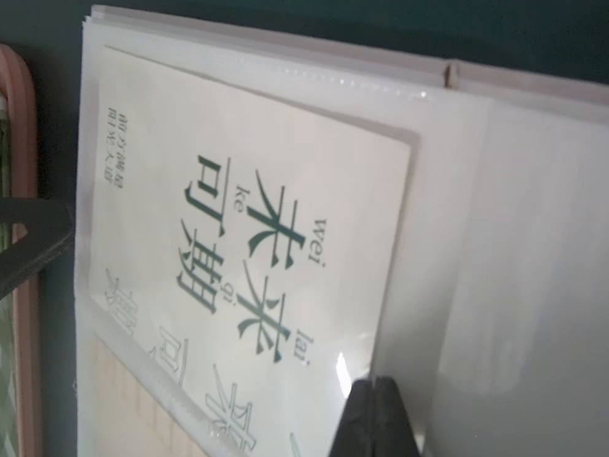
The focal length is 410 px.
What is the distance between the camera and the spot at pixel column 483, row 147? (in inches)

3.0in

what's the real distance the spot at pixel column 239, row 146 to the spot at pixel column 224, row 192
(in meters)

0.015m

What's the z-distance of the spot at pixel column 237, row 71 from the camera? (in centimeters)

12.1cm

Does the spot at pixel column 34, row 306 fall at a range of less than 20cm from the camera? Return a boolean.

False

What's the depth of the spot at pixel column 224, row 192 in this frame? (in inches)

5.2in

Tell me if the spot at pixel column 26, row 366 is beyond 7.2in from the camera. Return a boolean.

True

